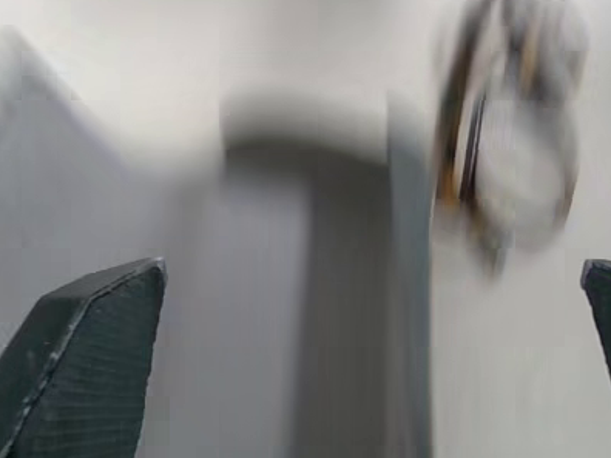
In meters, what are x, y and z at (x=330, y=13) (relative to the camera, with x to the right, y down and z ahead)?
(0.010, -0.083, 0.233)

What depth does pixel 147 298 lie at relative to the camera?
9.5 cm

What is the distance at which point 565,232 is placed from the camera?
0.186 m

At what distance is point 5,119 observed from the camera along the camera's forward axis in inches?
7.30

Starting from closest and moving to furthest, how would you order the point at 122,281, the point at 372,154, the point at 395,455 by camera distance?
the point at 122,281 < the point at 395,455 < the point at 372,154

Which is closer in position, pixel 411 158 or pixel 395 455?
pixel 395 455

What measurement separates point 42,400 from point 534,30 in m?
0.229

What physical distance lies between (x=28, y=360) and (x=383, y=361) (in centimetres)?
10.7

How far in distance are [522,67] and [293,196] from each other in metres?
0.105

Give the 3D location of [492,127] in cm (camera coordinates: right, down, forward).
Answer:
(6.4, -3.5, 20.6)

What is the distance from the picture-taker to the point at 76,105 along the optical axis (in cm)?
19.2

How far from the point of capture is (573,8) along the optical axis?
244 mm

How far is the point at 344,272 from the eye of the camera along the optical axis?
17.2 centimetres

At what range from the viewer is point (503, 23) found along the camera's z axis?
235 millimetres

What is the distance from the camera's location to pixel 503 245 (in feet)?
0.594

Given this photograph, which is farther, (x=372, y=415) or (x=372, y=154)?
(x=372, y=154)

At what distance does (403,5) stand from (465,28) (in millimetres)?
26

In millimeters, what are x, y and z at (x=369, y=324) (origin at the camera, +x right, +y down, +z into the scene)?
(17, 26, 164)

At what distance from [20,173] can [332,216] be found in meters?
0.091

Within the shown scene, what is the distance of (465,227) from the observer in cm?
18.3

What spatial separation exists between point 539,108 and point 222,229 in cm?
12.0

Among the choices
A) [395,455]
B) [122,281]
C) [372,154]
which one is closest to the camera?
[122,281]
